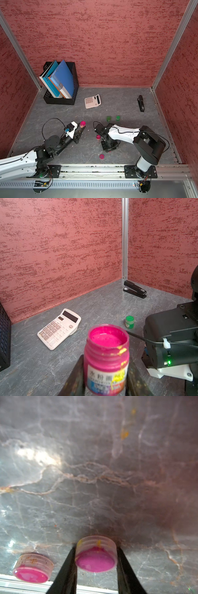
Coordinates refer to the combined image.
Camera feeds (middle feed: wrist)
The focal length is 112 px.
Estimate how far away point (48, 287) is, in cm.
59.6
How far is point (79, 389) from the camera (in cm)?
6.9
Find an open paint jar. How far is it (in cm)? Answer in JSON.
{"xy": [107, 357], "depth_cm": 6.4}
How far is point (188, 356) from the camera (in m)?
0.14
